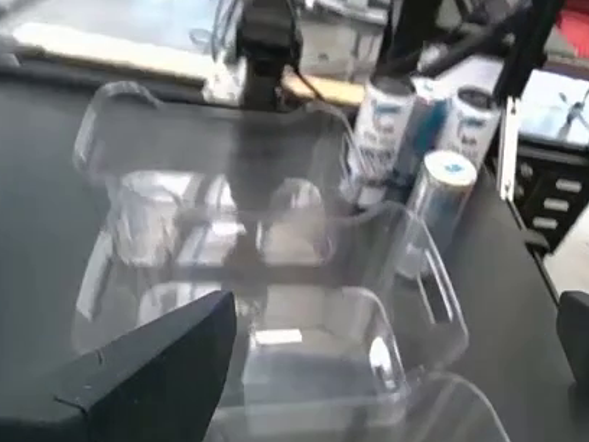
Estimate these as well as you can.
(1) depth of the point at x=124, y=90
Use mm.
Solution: about 709 millimeters
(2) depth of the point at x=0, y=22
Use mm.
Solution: about 2704 millimeters
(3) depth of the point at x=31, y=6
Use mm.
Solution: about 2908 millimeters
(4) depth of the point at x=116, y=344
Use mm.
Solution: about 80 millimeters
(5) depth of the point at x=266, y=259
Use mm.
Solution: about 499 millimeters
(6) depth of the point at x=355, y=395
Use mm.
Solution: about 389 millimeters
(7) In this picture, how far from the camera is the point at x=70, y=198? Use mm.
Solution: about 534 millimeters
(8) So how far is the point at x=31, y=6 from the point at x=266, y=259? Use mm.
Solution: about 3080 millimeters
